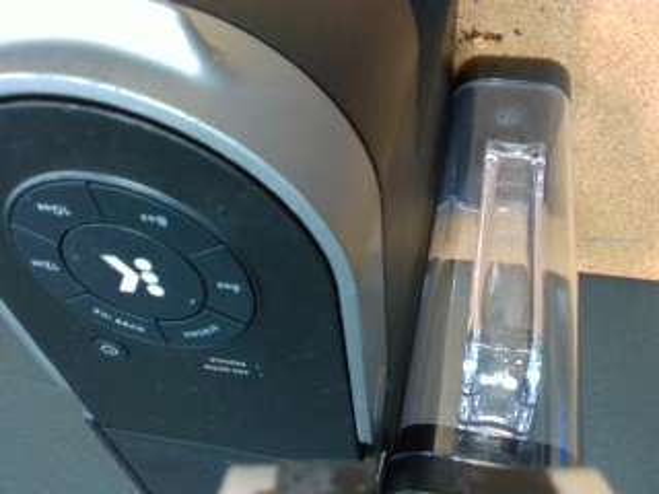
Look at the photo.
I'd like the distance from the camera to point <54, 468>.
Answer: Depth: 481 millimeters.
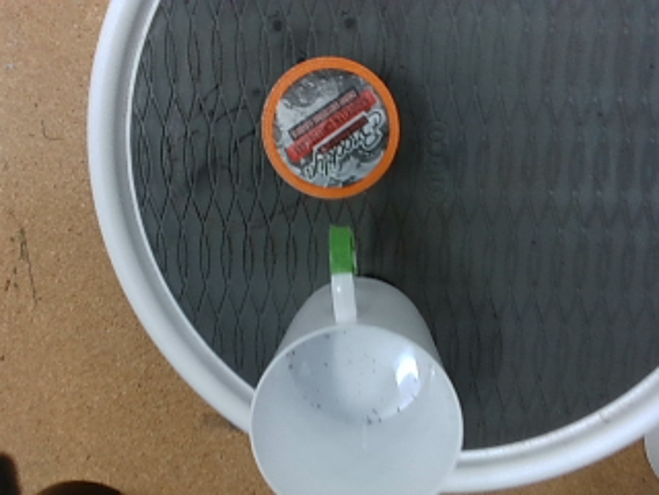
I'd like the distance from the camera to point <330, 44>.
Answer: Depth: 268 millimeters.
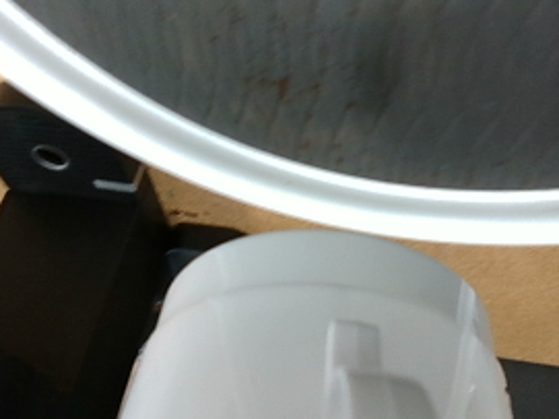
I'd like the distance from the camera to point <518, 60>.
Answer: Depth: 158 millimeters.
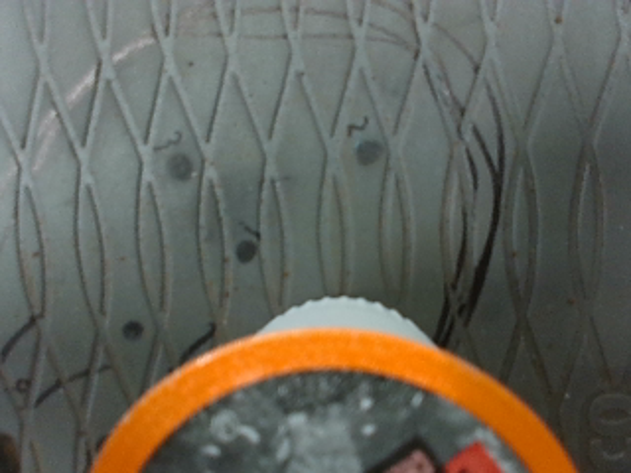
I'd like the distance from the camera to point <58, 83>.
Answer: Depth: 97 millimeters.
